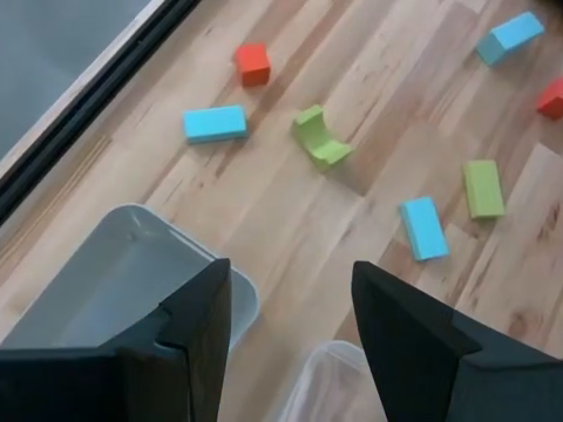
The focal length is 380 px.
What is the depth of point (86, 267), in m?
0.316
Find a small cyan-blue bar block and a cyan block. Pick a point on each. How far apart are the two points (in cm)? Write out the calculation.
Small cyan-blue bar block: at (515, 33), depth ≈ 42.6 cm
Cyan block: at (419, 209), depth ≈ 38.2 cm
Offset across the image ≈ 23.8 cm
Depth offset = 42.6 - 38.2 = 4.4 cm
Straight-line distance = sqrt(offset across the image^2 + depth offset^2) = sqrt(23.8^2 + 4.4^2) = 24.2 cm
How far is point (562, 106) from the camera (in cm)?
41.9
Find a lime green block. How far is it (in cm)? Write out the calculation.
Pixel: (481, 170)
Edge pixels: (479, 161), (488, 216)
Size in pixels = sqrt((488 - 479)^2 + (216 - 161)^2) = 56 px
True size ≈ 6.1 cm
Distance = focal length * true size / size in pixels = 380 * 6.1 / 56 = 41.4 cm
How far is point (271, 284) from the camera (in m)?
0.367
